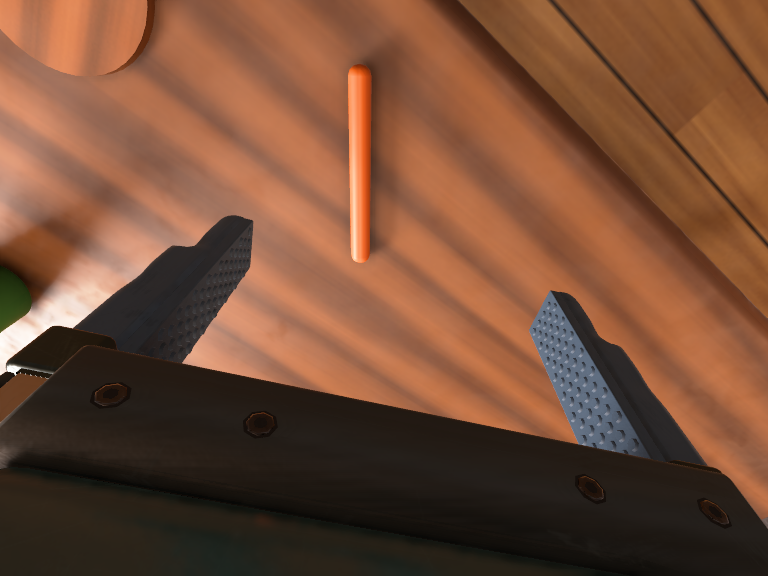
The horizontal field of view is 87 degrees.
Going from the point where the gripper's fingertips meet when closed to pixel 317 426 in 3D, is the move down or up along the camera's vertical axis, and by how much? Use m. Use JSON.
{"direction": "down", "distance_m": 0.024}

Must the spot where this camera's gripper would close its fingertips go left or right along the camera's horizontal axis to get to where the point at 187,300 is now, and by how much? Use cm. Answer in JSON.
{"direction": "left", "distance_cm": 5.5}

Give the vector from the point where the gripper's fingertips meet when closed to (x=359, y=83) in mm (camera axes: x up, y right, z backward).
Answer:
(116, -20, -85)

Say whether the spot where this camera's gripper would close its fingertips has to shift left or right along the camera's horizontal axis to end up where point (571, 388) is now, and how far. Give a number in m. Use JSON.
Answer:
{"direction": "right", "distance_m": 0.052}

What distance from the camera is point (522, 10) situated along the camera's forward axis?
24.40 inches

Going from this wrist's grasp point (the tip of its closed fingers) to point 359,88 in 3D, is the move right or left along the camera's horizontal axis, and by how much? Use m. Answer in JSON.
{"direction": "left", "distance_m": 0.020}

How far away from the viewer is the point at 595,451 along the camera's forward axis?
6.8 cm

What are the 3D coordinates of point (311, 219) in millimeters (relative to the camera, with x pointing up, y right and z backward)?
(50, -53, -295)

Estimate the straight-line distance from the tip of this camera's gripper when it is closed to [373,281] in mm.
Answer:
167

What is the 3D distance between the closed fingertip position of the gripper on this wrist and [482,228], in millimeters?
160

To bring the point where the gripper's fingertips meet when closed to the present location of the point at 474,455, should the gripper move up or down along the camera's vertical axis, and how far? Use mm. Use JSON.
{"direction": "down", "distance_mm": 29}

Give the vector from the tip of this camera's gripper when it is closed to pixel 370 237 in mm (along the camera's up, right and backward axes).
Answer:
(34, -16, -148)

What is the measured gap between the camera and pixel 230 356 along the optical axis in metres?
0.364

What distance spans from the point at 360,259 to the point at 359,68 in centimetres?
12.3

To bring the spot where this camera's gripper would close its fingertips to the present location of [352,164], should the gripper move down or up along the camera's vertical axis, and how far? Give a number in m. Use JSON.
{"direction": "up", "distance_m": 0.076}

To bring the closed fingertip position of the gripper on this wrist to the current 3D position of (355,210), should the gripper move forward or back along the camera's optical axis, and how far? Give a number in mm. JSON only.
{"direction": "forward", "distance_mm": 125}

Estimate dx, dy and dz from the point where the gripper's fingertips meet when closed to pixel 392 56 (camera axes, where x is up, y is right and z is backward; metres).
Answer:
(0.134, -0.001, -0.088)

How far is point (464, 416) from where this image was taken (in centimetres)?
39.0
